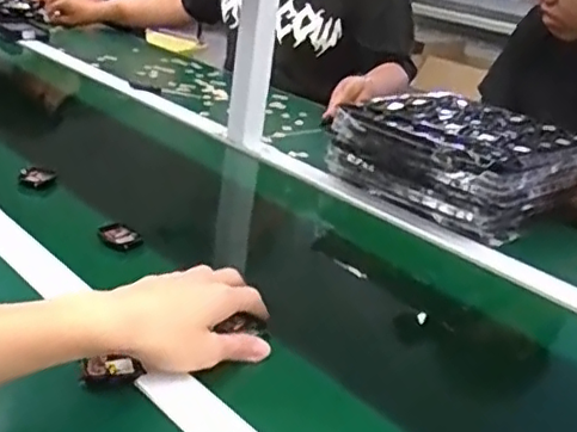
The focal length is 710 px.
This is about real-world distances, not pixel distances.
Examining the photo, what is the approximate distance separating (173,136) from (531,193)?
76.6 centimetres

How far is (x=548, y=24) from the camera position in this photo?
112.6cm

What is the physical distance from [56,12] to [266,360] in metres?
1.449

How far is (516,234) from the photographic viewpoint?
0.885 meters

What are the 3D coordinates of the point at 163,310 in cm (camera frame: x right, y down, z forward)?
(-9.1, 6.9, 50.7)

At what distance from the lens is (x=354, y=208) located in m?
0.980

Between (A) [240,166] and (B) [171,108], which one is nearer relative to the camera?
(A) [240,166]

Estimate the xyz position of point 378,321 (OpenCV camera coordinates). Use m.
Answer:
(0.177, 0.209, 1.404)

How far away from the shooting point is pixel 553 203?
933mm

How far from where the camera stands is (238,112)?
3.408 ft

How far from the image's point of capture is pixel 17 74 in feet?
7.281

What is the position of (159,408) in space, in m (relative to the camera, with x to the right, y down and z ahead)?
(-0.091, 0.137, 0.497)

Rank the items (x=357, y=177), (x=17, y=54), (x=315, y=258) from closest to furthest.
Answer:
1. (x=357, y=177)
2. (x=315, y=258)
3. (x=17, y=54)

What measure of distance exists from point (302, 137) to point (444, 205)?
37.7 cm

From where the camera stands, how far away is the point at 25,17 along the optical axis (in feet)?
5.764

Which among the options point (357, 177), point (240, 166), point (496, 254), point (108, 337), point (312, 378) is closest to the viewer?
point (108, 337)

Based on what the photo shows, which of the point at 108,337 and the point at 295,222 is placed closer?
the point at 108,337

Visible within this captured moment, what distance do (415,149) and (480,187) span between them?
0.325 ft

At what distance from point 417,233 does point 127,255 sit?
372mm

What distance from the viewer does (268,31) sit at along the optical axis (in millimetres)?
1001

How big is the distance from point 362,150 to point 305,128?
0.284m

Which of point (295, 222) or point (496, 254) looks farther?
point (295, 222)

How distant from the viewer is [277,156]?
1.063m
